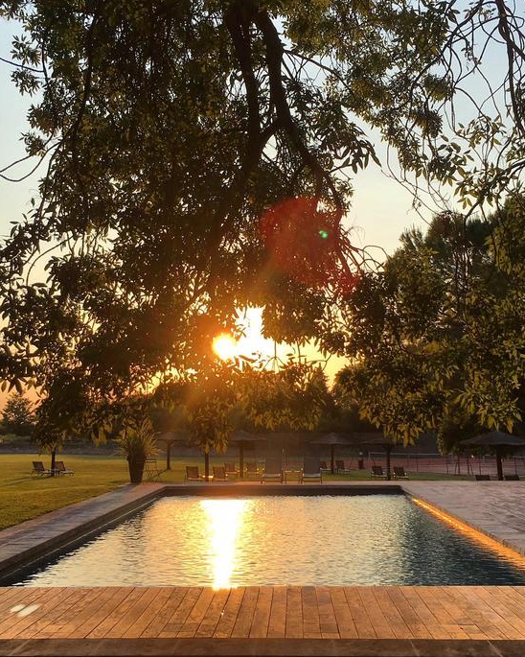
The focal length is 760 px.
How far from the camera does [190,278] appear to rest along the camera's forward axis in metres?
7.88

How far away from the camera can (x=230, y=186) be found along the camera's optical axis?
25.5 feet

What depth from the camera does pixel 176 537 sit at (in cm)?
1591

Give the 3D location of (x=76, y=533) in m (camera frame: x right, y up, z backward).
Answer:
(-3.40, -3.73, -14.03)

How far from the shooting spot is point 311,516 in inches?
745

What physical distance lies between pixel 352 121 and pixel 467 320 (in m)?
2.51

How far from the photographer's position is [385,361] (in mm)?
7597

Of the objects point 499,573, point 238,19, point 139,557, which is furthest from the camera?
point 139,557

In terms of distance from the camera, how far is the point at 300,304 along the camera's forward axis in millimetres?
8026

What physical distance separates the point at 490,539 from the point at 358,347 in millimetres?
7054

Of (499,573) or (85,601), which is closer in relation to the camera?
(85,601)

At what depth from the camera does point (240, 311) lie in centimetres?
823

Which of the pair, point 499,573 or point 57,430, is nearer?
point 57,430

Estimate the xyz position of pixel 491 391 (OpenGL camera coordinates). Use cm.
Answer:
(231, -63, -765)

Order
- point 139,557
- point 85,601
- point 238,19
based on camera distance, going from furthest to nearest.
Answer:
1. point 139,557
2. point 85,601
3. point 238,19

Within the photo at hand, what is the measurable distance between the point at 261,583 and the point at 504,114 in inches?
305

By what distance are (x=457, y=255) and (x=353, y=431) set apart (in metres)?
49.6

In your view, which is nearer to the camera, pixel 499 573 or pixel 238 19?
pixel 238 19

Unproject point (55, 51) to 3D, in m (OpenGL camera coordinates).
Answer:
(-2.26, 3.02, -8.16)

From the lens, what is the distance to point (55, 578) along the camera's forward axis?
11328mm

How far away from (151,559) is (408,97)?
32.2 feet

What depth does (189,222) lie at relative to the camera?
25.4ft

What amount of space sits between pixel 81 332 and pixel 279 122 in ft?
9.07
